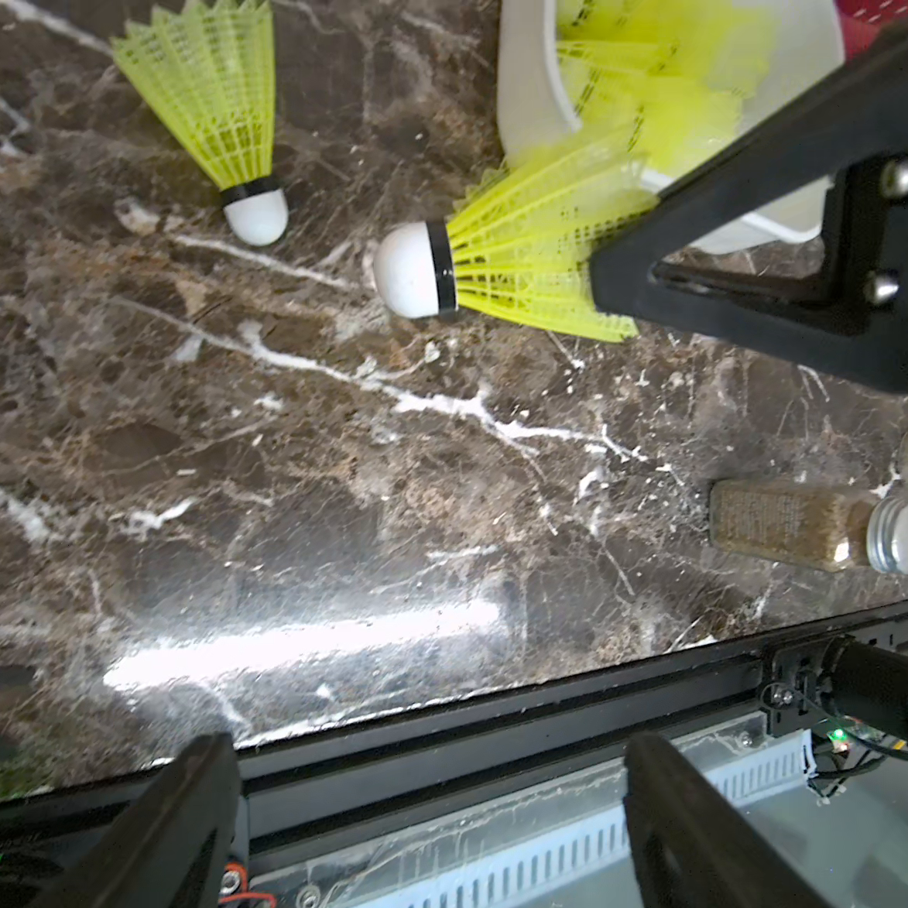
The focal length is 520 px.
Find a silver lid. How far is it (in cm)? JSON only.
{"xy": [896, 520], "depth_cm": 30.2}
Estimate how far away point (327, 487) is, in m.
0.270
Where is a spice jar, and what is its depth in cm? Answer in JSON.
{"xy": [814, 527], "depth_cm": 33.3}
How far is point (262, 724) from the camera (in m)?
0.261
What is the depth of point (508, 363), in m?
0.315
